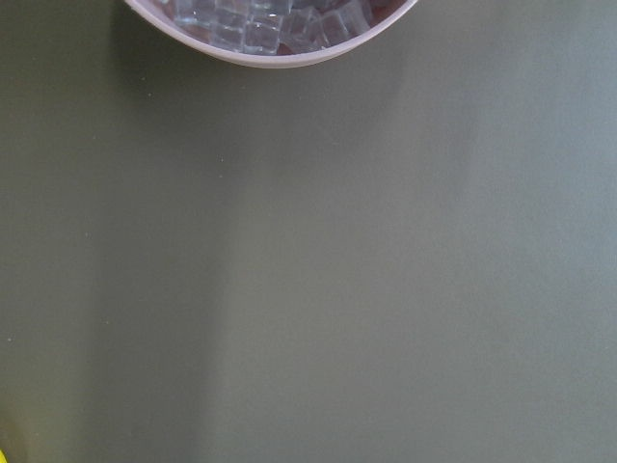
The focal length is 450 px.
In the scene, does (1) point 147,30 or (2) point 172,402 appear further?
(2) point 172,402

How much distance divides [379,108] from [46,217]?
0.248 m

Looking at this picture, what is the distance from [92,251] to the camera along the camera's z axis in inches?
12.52

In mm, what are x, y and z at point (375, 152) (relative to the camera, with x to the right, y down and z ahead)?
(47, -55, 319)

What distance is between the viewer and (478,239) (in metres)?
0.327

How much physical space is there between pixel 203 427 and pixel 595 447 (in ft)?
0.987

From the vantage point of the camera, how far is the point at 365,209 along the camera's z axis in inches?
12.70

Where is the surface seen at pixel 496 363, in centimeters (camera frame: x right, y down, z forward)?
(14.1, 10.0, 33.5)

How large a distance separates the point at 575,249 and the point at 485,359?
0.105 metres

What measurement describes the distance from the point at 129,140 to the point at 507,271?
0.947 feet

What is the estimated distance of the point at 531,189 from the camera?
0.326m

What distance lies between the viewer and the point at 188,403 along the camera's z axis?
32.9 centimetres

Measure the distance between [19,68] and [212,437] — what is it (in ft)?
0.972

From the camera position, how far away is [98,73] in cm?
30.8

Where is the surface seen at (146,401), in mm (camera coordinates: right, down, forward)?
(-121, 126, 328)

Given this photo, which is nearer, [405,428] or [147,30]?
[147,30]

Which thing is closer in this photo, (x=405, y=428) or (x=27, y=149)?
(x=27, y=149)

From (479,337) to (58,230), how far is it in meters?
0.316

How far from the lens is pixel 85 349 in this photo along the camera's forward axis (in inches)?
12.74

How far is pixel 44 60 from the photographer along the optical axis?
0.306m

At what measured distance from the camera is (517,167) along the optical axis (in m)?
0.324
